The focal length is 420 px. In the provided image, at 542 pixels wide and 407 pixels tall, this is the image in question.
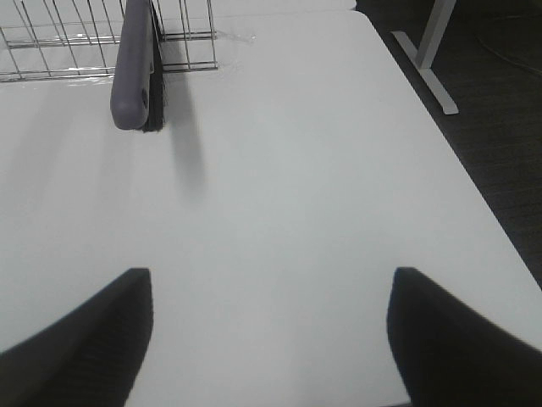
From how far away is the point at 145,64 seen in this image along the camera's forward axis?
38.2 centimetres

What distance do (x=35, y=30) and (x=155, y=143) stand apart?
0.975 ft

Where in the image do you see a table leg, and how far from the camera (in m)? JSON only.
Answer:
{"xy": [428, 50], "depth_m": 1.715}

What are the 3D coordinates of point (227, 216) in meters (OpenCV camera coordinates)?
(-0.044, 0.028, 0.422)

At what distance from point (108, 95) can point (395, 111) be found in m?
0.362

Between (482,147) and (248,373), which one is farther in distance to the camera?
(482,147)

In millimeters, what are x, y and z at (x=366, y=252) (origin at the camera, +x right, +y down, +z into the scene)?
(91, 60, 403)

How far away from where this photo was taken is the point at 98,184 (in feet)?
1.446

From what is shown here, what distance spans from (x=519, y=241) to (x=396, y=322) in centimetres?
138.2

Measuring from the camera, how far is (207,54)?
0.602m

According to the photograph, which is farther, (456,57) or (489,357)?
(456,57)

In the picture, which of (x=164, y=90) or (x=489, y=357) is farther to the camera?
(x=164, y=90)

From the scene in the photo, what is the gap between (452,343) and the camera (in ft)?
0.284

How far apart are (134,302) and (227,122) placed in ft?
1.394

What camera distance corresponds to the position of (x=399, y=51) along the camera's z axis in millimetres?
1890

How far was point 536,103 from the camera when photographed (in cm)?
171.9

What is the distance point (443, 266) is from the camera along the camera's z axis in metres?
0.396

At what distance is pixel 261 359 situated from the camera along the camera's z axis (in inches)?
13.20
